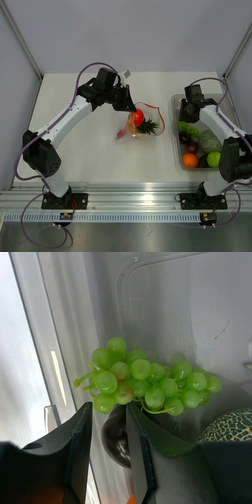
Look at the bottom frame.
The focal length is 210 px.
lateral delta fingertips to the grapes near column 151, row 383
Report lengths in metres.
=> 0.040m right.
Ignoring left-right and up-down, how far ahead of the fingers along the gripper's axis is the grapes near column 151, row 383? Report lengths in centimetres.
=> 4.2cm.
